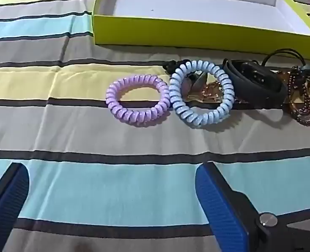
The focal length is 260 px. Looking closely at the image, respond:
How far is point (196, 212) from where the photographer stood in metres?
0.158

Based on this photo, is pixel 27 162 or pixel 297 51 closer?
pixel 27 162

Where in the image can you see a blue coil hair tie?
(201, 112)

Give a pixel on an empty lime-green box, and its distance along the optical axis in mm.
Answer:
[200, 32], 251 mm

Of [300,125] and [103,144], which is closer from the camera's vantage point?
[103,144]

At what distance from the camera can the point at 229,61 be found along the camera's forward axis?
0.226m

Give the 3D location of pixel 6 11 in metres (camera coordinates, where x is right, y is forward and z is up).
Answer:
(-0.211, 0.304, 0.164)

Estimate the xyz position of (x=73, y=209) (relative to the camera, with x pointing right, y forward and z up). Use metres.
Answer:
(-0.049, 0.151, -0.053)

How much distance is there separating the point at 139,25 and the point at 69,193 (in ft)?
0.563

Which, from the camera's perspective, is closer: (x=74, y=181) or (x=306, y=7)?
(x=74, y=181)

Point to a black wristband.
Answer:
(254, 80)

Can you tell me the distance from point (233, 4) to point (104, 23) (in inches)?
8.58

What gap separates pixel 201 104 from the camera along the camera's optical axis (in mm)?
218

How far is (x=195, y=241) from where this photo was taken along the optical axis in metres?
0.146

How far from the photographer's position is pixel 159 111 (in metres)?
0.202

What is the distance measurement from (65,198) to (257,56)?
0.243m

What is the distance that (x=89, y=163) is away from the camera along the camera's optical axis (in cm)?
17.4

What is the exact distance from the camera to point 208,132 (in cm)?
20.0

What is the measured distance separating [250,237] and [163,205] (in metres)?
0.089

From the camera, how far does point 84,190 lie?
6.32 inches

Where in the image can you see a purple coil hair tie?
[138,95]
